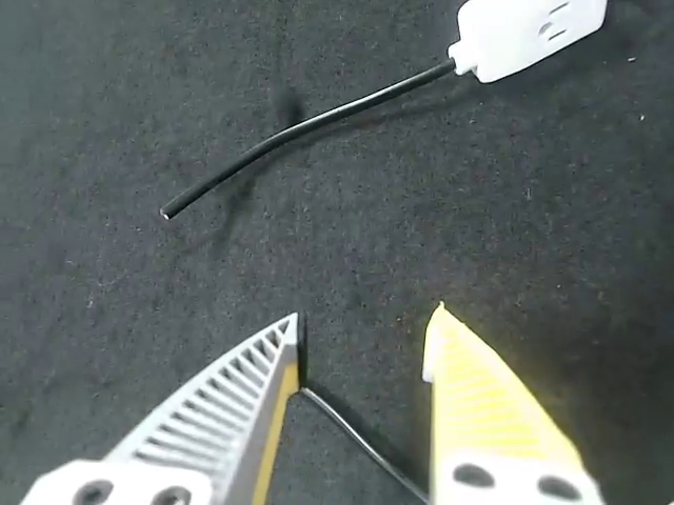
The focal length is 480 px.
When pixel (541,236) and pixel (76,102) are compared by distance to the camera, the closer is pixel (541,236).
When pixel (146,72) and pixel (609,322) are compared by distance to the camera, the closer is pixel (609,322).
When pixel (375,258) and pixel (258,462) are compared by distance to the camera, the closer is pixel (258,462).
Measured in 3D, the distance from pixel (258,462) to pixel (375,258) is ten centimetres.
